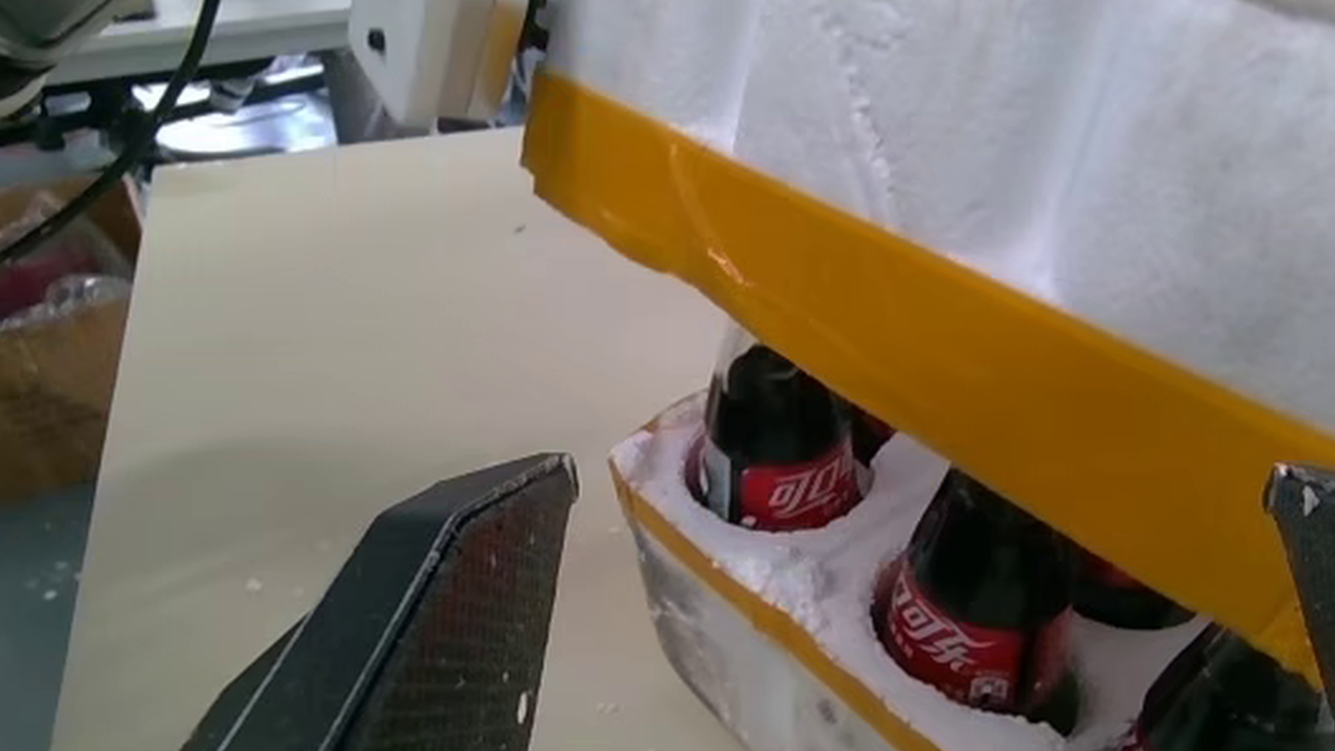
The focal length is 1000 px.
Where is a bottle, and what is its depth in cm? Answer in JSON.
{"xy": [774, 464], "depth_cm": 31.3}
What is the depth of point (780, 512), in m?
0.321
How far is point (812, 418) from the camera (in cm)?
31.3
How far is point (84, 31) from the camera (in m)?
0.290
